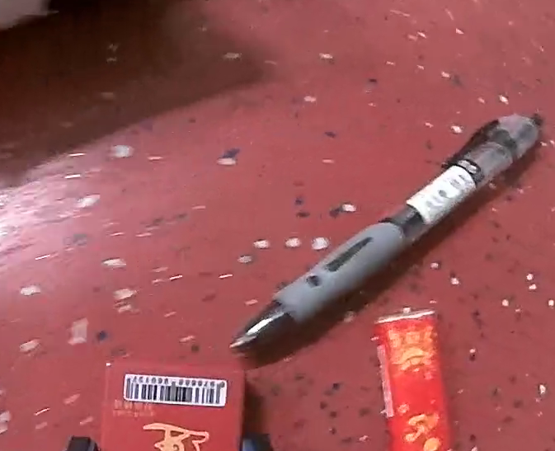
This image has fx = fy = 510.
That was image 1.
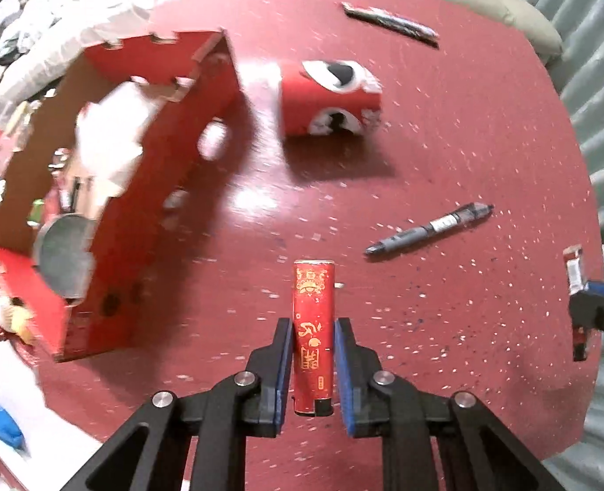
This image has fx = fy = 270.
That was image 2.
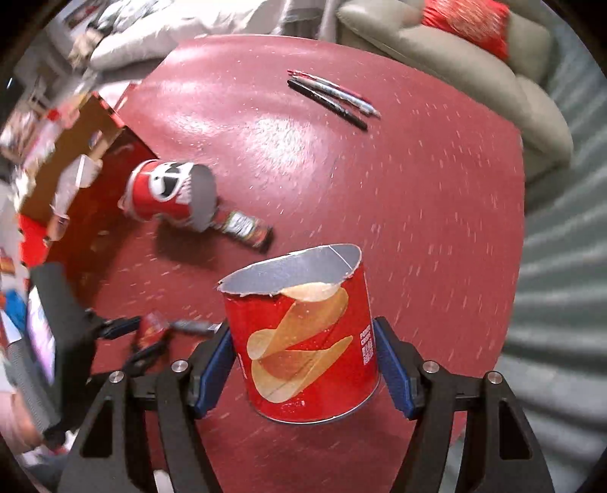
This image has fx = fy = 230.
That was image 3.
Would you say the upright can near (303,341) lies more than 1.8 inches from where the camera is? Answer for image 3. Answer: yes
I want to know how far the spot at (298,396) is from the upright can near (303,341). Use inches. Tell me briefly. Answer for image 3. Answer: Just about 0.9 inches.
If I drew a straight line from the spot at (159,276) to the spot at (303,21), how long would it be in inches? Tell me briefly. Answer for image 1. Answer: It's about 3.7 inches.
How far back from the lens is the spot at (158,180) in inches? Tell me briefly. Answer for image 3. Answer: It's about 6.5 inches away.
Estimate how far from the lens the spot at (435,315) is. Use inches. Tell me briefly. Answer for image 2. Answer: Roughly 8.3 inches from the viewpoint.
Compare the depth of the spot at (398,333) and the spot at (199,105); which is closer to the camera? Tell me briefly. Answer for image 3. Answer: Closer: the spot at (398,333)
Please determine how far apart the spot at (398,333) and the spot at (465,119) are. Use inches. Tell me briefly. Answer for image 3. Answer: Around 12.1 inches.
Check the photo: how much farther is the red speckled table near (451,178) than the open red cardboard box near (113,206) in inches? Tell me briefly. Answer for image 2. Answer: 3.3 inches, approximately.
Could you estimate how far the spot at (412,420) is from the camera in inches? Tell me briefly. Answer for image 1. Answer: It's roughly 4.9 inches from the lens.
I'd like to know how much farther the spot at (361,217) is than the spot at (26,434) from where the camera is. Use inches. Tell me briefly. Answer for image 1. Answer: 1.4 inches farther.
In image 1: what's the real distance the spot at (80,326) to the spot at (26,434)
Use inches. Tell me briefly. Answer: Roughly 1.2 inches.
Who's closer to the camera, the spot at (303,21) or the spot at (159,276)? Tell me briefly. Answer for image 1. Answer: Pretty sure it's the spot at (159,276).
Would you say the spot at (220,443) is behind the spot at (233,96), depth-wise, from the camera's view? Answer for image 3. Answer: no
